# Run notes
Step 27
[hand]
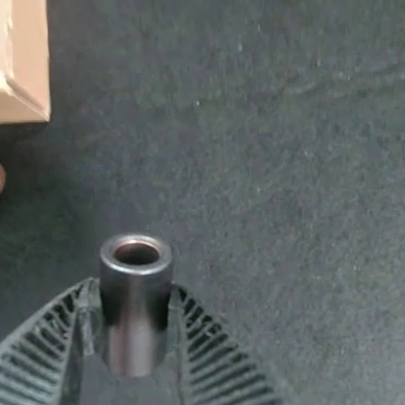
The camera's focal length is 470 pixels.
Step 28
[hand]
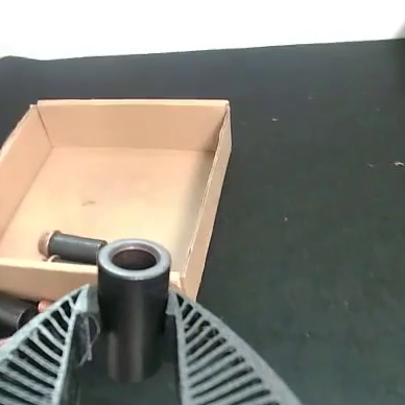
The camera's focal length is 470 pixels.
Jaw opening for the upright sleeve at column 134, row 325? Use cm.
1.8 centimetres

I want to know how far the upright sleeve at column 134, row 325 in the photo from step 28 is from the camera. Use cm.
12.7 centimetres

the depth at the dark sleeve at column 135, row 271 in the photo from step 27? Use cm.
11.8 centimetres

